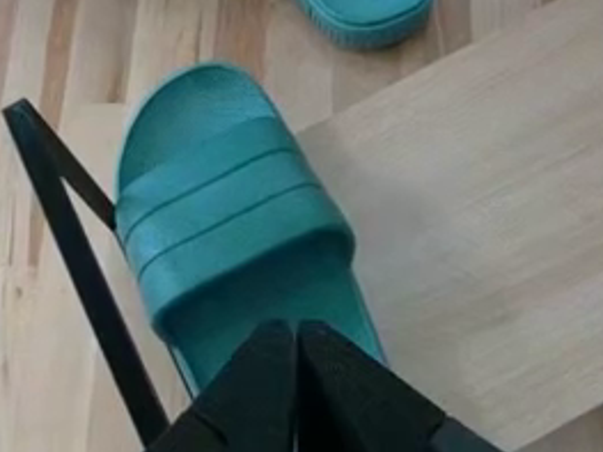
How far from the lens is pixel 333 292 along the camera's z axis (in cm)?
34.1

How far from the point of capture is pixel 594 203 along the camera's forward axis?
1.272 ft

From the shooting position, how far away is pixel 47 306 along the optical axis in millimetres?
436

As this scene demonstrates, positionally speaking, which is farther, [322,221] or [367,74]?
[367,74]

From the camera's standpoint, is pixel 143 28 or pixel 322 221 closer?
pixel 322 221

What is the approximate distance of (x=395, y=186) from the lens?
406 mm

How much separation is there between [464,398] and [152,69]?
0.287m

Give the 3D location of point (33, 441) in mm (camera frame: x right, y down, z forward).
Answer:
(-153, 123, 410)

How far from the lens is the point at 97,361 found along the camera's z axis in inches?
16.67

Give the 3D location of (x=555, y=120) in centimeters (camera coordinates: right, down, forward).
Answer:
(13.4, -5.6, 40.7)

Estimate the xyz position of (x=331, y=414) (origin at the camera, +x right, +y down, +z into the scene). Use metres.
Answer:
(0.003, 0.020, 0.080)

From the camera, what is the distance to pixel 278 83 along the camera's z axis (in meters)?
0.483

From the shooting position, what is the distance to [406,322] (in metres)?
0.379

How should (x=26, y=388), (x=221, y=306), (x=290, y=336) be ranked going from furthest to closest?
(x=26, y=388)
(x=221, y=306)
(x=290, y=336)

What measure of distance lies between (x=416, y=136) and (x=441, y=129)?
0.56 inches

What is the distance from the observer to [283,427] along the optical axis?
71 mm

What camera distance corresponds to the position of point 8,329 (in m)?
0.432

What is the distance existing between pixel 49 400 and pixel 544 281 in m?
0.278

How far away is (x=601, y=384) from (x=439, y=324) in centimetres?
7.8

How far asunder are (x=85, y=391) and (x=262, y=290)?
0.152 metres

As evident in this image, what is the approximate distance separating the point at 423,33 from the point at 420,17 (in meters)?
0.014

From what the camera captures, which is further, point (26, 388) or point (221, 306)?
point (26, 388)

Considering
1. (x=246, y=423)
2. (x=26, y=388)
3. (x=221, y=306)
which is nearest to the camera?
(x=246, y=423)
